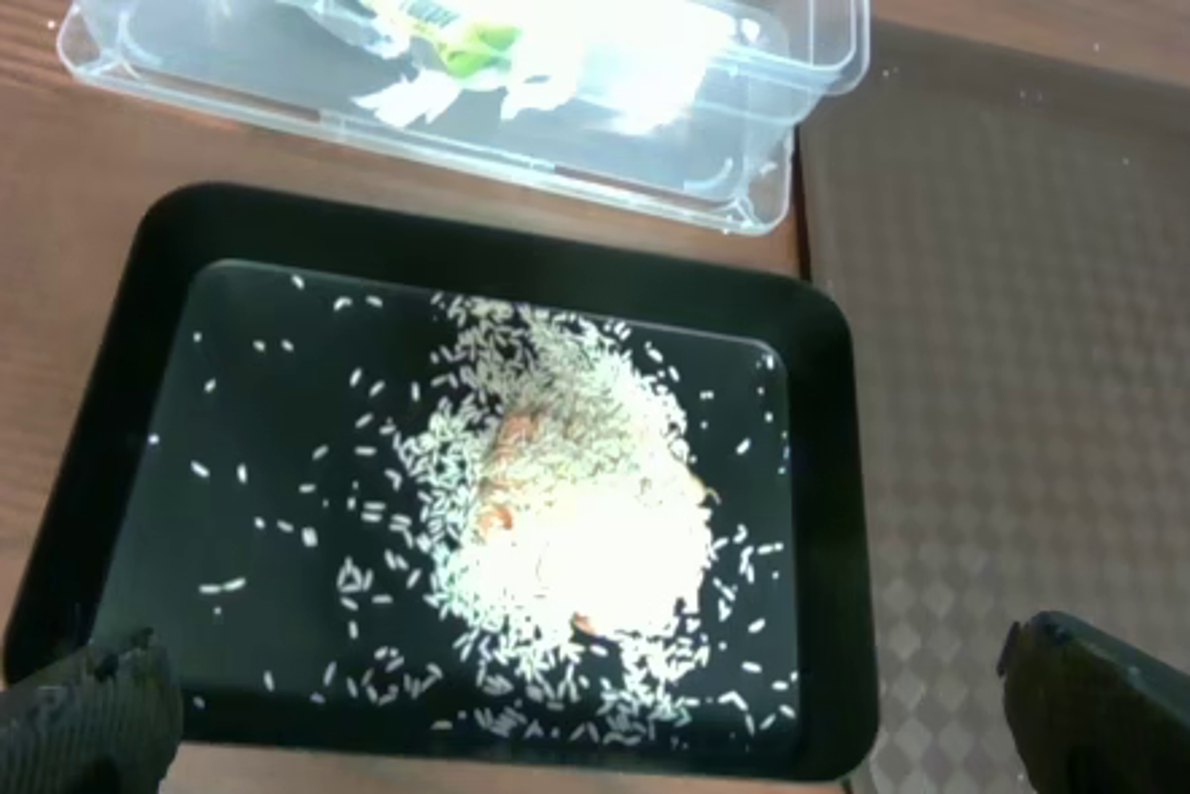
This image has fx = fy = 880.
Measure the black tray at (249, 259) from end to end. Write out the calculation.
True span: about 27.7 cm
Endpoints: (72, 439), (866, 572)
Span in pixels = sqrt((866 - 72)^2 + (572 - 439)^2) = 805 px
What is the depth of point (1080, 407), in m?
0.406
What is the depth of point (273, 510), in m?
0.312
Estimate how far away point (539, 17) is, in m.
0.310
